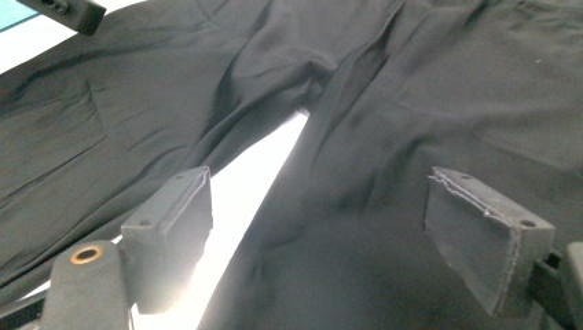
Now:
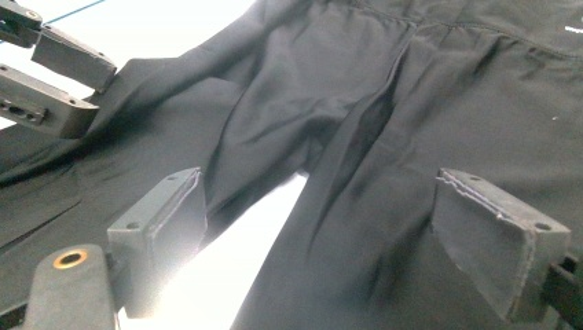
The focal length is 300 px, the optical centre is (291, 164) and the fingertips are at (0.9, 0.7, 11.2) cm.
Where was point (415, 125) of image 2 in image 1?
[409, 71]
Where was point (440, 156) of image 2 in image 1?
[430, 95]
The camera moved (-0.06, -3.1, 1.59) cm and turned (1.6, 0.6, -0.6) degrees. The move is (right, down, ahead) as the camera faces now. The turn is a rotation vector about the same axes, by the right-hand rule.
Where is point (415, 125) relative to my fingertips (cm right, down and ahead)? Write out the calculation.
In image 1: (409, 71)
Lens distortion: small
Corrected for the turn = (409, 71) rotated by (-1.6, -0.6, 0.6) degrees = (405, 82)
Disparity in y = 82 - 125 = -43 px
Pixels from centre = 82 - 164 = -82 px
Depth = (focal length * move down - pixels from centre * move ahead) / disparity = (300 * (-3.1) - (-82) * 1.59) / (-43) = (-930 - (-130.38)) / (-43) = -799.62 / (-43) = 18.6 cm
Right of the camera = (x - centre x) * depth / focal length = (415 - 291) * 18.6 / 300 = 7.7 cm
Down from the camera = (y - centre y) * depth / focal length = (125 - 164) * 18.6 / 300 = -2.4 cm
From the fingertips = (right, down, depth) - fingertips = (7.7, -2.4, 18.6) - (0.9, 0.7, 11.2) = (6.8, -3.1, 7.4) cm
Between the fingers? no
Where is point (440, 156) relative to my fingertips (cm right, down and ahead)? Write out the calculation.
In image 1: (430, 95)
Lens distortion: small
Corrected for the turn = (430, 95) rotated by (-1.6, -0.6, 0.6) degrees = (426, 105)
Disparity in y = 105 - 156 = -51 px
Pixels from centre = 105 - 164 = -59 px
Depth = (focal length * move down - pixels from centre * move ahead) / disparity = (300 * (-3.1) - (-59) * 1.59) / (-51) = (-930 - (-93.81)) / (-51) = -836.19 / (-51) = 16.4 cm
Right of the camera = (x - centre x) * depth / focal length = (440 - 291) * 16.4 / 300 = 8.1 cm
Down from the camera = (y - centre y) * depth / focal length = (156 - 164) * 16.4 / 300 = -0.4 cm
From the fingertips = (right, down, depth) - fingertips = (8.1, -0.4, 16.4) - (0.9, 0.7, 11.2) = (7.2, -1.1, 5.2) cm
Between the fingers? no
